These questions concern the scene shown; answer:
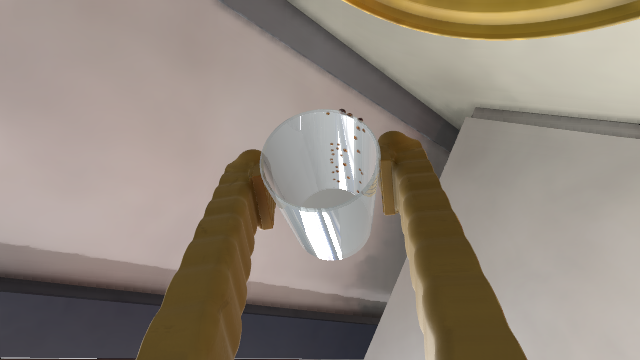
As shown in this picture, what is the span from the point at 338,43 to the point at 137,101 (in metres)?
0.580

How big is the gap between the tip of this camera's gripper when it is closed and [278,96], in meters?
0.859

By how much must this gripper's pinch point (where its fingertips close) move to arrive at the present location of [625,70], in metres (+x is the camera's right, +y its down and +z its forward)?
(0.557, -0.197, 0.450)

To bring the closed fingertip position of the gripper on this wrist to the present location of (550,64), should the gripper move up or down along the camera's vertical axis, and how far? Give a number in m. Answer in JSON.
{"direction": "up", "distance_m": 0.234}

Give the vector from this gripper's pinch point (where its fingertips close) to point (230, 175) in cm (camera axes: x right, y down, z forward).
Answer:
(-5.3, 0.1, -2.3)

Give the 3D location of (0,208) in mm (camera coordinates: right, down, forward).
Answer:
(-652, 58, 762)

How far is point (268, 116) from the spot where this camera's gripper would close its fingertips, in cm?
84.7

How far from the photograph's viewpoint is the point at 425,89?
1.226m

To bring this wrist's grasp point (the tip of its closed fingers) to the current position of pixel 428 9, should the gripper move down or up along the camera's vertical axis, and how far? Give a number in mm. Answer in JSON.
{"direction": "up", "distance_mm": 116}

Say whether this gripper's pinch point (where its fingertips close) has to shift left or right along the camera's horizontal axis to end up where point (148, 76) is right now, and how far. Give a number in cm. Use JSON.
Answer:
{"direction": "left", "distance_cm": 39.6}

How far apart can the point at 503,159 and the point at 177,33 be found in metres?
0.919

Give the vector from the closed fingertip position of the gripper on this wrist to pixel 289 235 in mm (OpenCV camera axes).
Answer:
(-100, 181, 960)

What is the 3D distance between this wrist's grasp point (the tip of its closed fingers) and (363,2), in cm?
13.6

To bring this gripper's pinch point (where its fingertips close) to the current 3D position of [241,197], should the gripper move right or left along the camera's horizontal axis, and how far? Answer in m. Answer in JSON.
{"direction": "left", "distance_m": 0.041}

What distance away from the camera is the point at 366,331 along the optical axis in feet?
4.726

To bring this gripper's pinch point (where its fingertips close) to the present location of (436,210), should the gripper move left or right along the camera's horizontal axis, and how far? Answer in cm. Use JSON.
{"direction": "right", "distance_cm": 4.0}

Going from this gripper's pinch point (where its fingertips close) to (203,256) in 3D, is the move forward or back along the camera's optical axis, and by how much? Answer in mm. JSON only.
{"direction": "back", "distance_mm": 104}

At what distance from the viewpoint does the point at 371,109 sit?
1.257 m

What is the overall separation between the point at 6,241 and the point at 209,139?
476mm

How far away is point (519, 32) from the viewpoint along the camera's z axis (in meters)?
0.231
